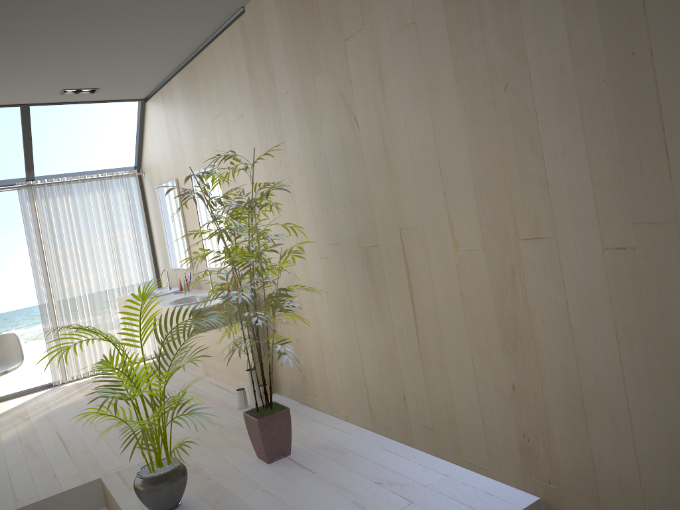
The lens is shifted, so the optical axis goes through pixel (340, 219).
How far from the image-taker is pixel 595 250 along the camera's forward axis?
2052 millimetres

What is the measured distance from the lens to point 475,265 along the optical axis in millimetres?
2540

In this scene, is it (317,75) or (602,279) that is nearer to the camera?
(602,279)

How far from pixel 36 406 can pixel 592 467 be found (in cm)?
491

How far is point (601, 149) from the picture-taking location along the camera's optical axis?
1975 mm

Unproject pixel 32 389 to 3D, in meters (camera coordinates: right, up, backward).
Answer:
(-3.08, -1.70, -5.89)

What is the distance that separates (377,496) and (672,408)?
1.35 meters

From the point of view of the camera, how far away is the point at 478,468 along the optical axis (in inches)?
107

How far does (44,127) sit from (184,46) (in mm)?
12553

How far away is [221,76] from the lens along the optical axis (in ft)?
14.5

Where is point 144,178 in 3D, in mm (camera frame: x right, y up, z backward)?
(-2179, 462, -6550)

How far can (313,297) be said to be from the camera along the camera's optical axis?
378 centimetres

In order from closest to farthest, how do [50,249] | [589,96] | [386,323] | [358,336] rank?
[589,96]
[386,323]
[358,336]
[50,249]

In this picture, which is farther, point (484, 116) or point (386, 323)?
point (386, 323)

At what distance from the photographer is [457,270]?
264cm

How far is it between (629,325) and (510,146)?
30.5 inches

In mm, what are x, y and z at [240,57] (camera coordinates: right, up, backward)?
(-693, 1133, -4103)

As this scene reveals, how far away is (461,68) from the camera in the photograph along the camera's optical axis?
2431mm

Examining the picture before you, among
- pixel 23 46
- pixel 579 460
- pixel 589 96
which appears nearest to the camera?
pixel 589 96

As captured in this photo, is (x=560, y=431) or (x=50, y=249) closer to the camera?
(x=560, y=431)

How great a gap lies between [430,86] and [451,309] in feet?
3.34

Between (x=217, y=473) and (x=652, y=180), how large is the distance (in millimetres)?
2625

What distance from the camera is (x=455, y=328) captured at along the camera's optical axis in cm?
271
